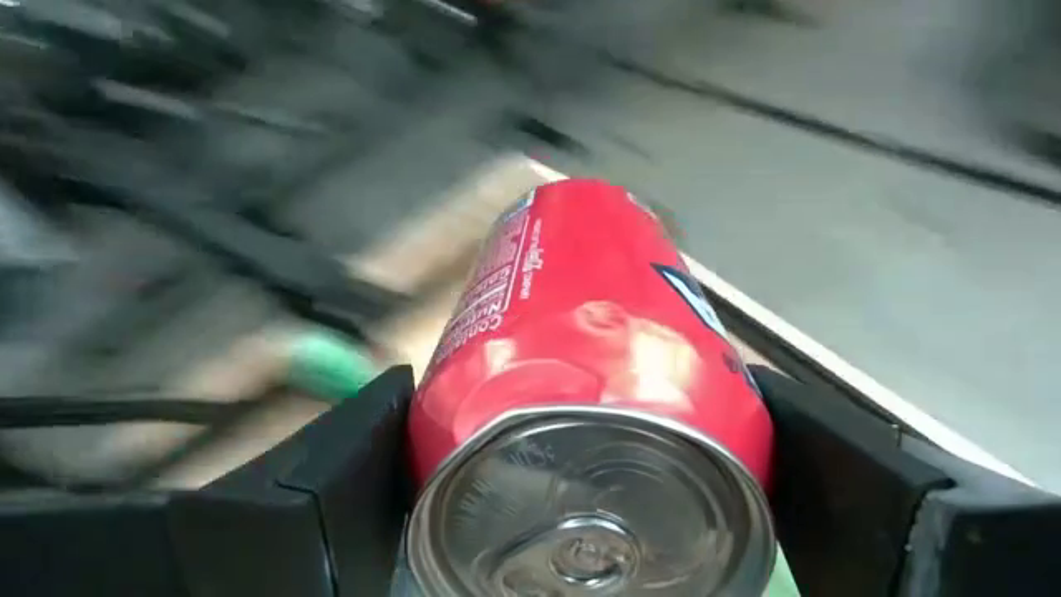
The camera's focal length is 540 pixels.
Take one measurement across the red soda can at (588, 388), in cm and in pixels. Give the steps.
Actual size ≈ 5.3 cm
Endpoints: (420, 388), (753, 388)
Size in the image = 753 - 420 = 333 px
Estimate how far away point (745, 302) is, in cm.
57.3
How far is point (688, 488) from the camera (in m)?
0.079
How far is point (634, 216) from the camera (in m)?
0.138
